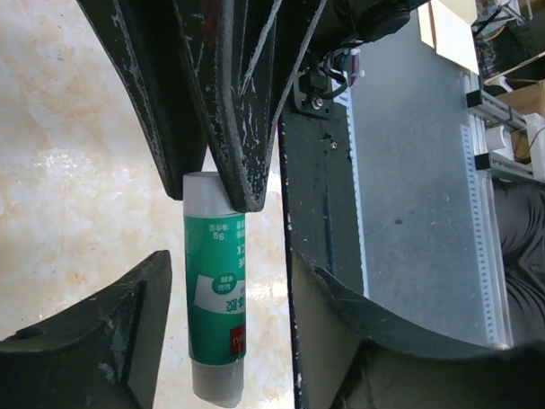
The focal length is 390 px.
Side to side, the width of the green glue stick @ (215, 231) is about eighteen millimetres.
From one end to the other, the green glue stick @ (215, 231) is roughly seventy-six millimetres.
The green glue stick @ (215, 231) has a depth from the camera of one hundred thirteen millimetres.
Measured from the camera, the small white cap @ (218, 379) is one hundred twenty-three millimetres away.
